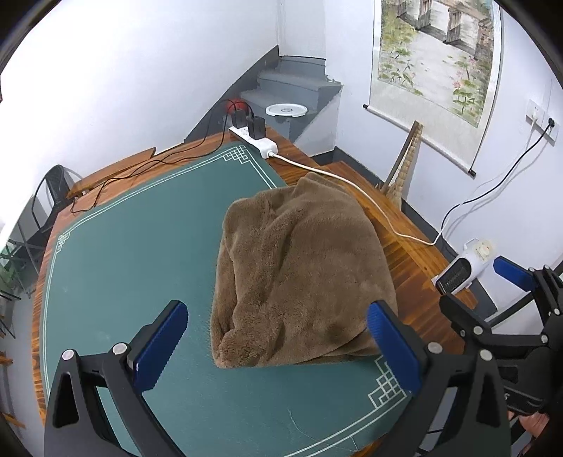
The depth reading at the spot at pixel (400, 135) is 99cm.
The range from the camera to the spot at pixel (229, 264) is 27cm.
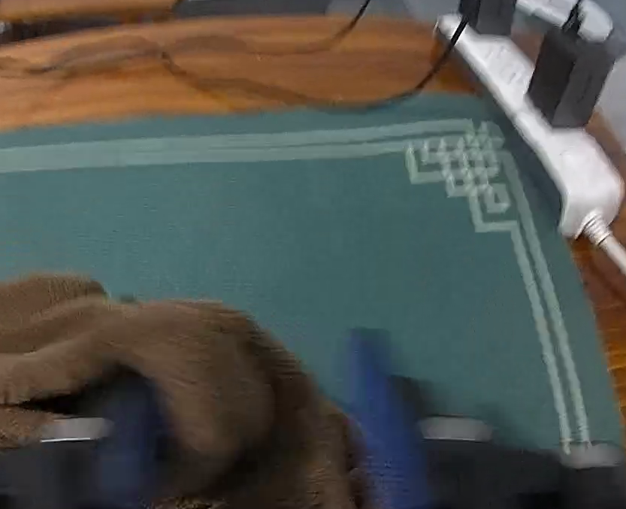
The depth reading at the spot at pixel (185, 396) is 11cm.
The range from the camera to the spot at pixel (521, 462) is 7cm.
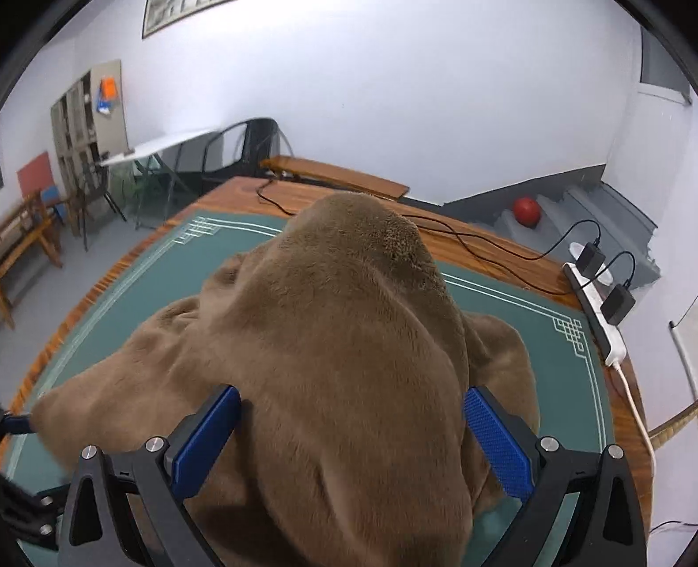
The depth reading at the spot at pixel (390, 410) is 10cm.
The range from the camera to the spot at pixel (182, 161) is 174cm.
